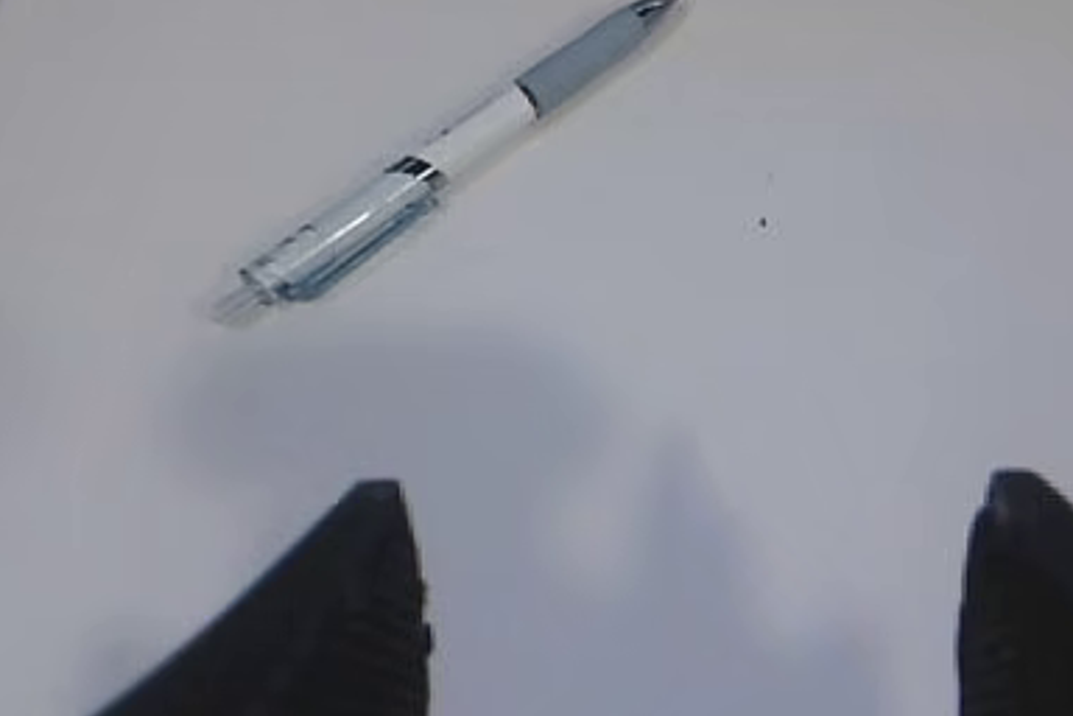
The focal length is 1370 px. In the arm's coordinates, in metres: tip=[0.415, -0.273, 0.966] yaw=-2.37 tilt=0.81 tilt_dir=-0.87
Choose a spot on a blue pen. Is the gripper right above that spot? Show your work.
Blue pen: pixel (451, 155)
Where the gripper would land: (608, 675)
Error right in the picture ≈ -0.041 m
Error up in the picture ≈ 0.126 m
Picture right, in the arm's axes = (cos(yaw), sin(yaw)) = (cos(-2.37), sin(-2.37)) = (-0.717, -0.697)
Picture up, in the arm's axes = (-sin(yaw), cos(yaw)) = (0.697, -0.717)
Move = error right × picture right + error up × picture up = -0.041 × (-0.717, -0.697) + 0.126 × (0.697, -0.717) = (0.117, -0.062) m
Goal = tip + move = (0.415, -0.273) + (0.117, -0.062) = (0.532, -0.335) m
Distance to move = √(0.117² + (-0.062)²) = 0.132 m
Lined up (within 0.02 m)? 0.132 ≥ 0.02, so no
